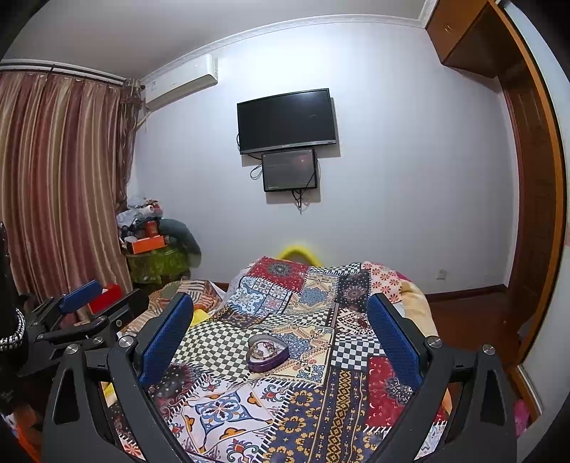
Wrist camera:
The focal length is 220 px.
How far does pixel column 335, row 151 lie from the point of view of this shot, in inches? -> 59 inches
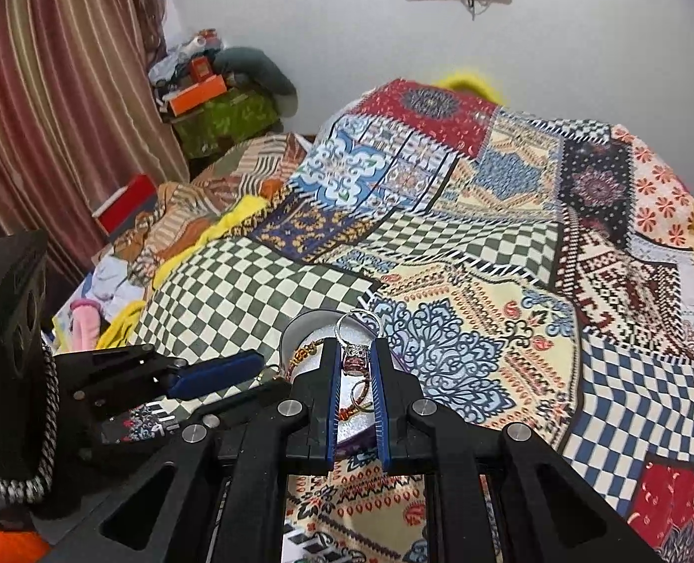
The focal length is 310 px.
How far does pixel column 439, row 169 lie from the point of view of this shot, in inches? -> 17 inches
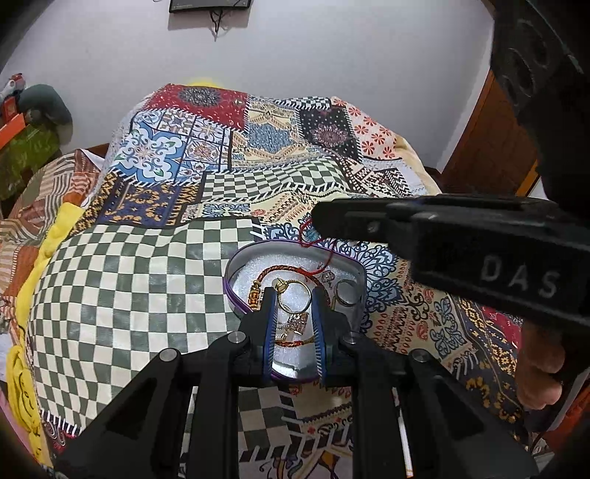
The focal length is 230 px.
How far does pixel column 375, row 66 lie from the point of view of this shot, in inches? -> 42 inches
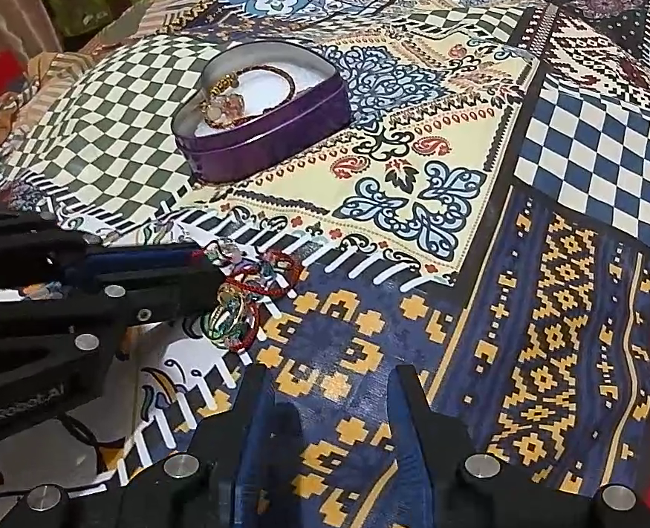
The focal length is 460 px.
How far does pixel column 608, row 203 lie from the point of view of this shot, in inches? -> 8 inches
